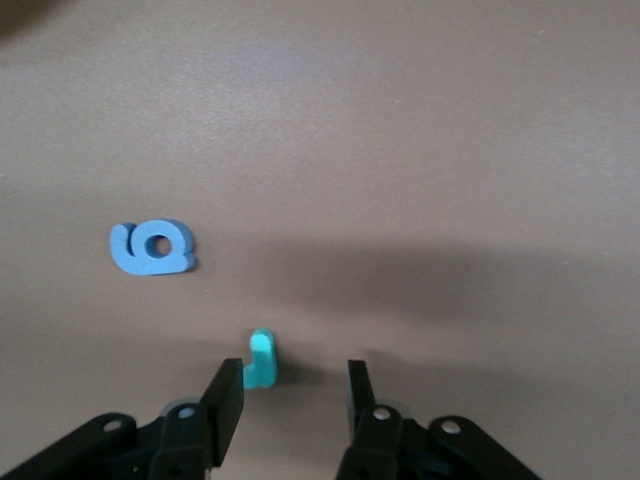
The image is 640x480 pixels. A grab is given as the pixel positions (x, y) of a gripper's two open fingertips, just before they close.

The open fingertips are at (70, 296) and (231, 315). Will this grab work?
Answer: No

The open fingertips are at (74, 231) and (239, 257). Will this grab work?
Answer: Yes

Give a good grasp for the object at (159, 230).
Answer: [[150, 195], [160, 293]]

